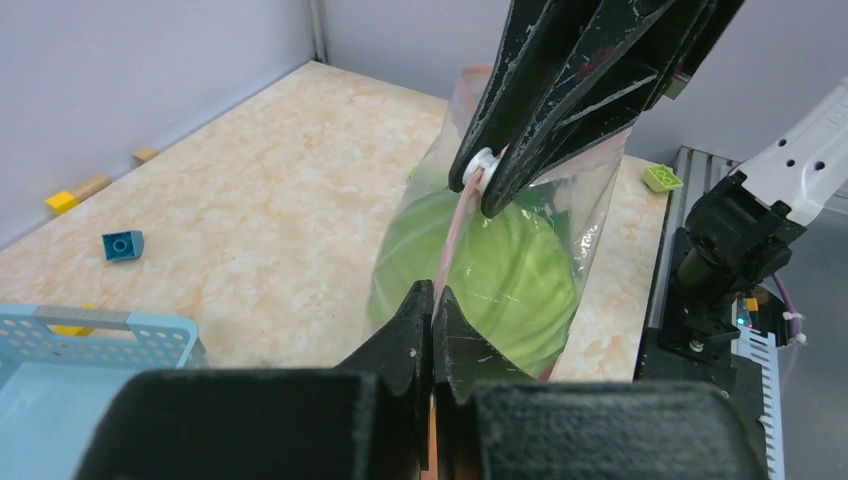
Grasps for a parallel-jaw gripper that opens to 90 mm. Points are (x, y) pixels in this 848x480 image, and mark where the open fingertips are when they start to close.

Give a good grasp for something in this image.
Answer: [[97, 263], [155, 235]]

